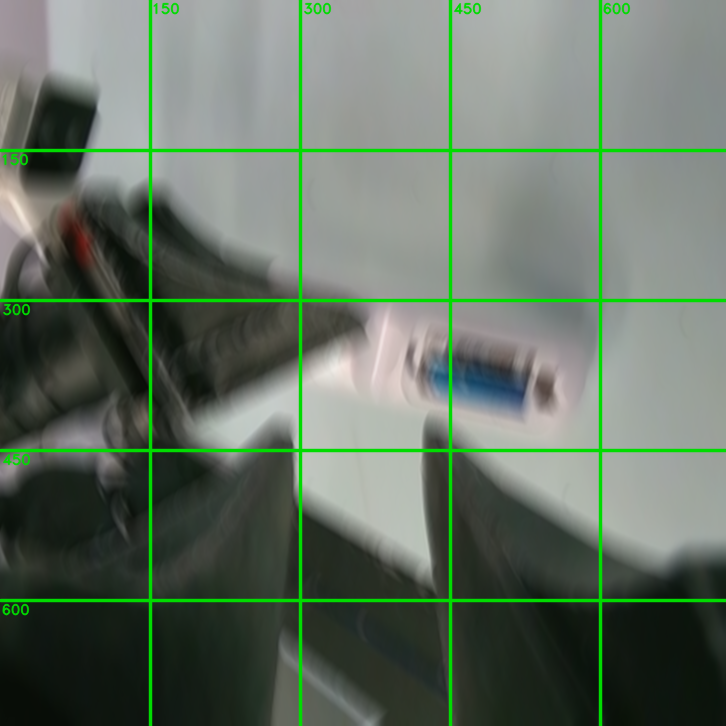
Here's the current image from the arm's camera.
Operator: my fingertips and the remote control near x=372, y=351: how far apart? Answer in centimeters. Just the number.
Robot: 12.3
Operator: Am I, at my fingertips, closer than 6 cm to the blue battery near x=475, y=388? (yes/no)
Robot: No.
